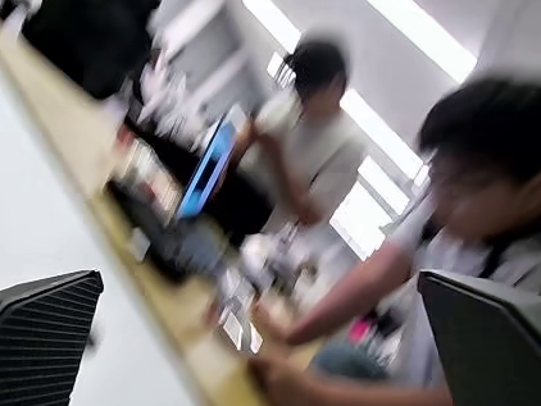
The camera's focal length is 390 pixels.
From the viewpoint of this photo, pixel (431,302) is 93 millimetres away.
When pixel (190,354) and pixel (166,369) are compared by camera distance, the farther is pixel (190,354).
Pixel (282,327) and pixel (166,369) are 546 millimetres apart.
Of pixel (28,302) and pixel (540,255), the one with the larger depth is pixel (540,255).
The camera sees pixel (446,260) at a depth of 778 millimetres.
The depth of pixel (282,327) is 899 millimetres.
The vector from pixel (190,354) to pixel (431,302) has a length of 426 millimetres.
